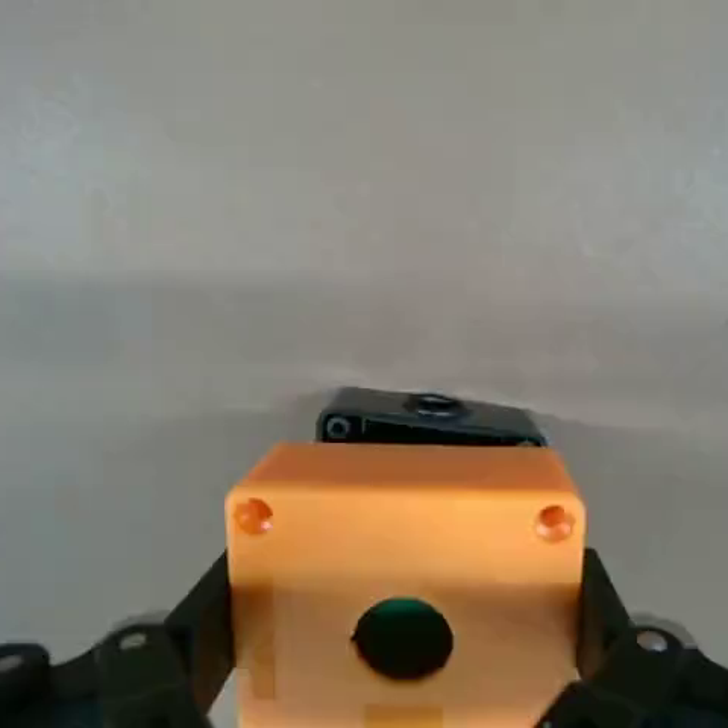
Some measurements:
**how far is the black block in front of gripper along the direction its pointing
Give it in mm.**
32 millimeters

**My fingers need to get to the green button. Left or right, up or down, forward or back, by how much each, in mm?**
1 millimeter left, 6 millimeters down, 26 millimeters back

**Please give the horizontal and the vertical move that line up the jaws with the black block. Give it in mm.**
3 millimeters right, 33 millimeters up

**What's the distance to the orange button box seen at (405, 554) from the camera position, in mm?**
125 millimeters

